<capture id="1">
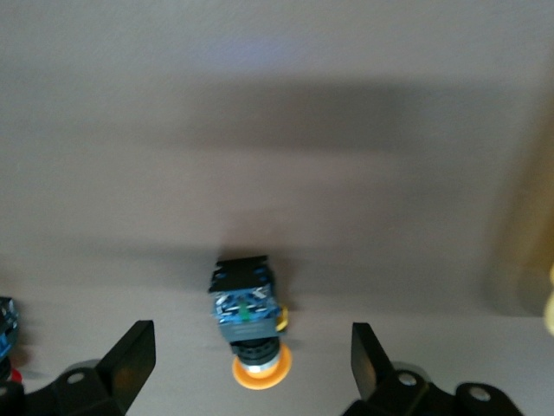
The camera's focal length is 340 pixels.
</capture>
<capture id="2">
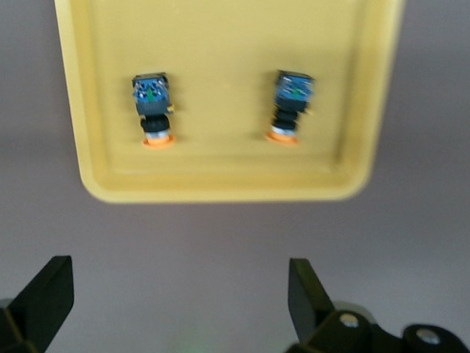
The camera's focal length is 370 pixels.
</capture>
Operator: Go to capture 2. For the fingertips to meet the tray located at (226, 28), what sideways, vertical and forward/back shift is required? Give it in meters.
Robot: Right 0.031 meters; up 0.144 meters; forward 0.241 meters.
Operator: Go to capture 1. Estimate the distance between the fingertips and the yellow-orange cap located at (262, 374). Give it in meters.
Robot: 0.060 meters.
